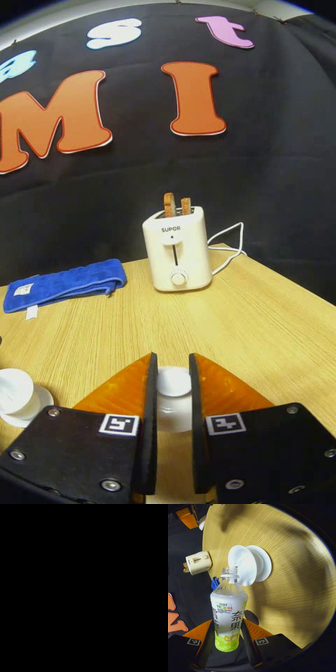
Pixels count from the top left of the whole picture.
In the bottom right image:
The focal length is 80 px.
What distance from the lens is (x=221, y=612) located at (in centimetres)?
9.1

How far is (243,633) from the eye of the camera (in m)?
0.103

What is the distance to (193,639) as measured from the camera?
4.6 cm

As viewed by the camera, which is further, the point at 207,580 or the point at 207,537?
the point at 207,580

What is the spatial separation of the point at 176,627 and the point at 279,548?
2.513 ft

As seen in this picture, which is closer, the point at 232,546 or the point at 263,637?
the point at 263,637

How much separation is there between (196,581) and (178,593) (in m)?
0.198

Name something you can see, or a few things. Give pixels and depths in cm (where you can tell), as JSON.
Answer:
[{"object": "saucer", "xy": [264, 562], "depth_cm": 14.1}, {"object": "white teacup", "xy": [241, 565]}, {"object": "dark coaster", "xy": [251, 617]}, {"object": "water bottle", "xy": [228, 611]}, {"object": "tabletop", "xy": [294, 585]}]

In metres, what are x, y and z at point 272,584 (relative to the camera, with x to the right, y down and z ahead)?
(0.051, -0.010, 0.180)

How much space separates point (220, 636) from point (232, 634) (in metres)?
0.022

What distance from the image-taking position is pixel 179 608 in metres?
0.341

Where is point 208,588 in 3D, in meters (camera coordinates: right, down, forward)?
(-0.366, 0.007, 0.554)

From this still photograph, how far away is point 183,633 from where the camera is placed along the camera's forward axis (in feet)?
0.949

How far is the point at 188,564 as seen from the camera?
307mm

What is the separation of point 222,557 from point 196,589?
1.327 ft

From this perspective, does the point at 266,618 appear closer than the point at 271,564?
No

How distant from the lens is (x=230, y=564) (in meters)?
0.160

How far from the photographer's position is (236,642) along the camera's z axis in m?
0.119
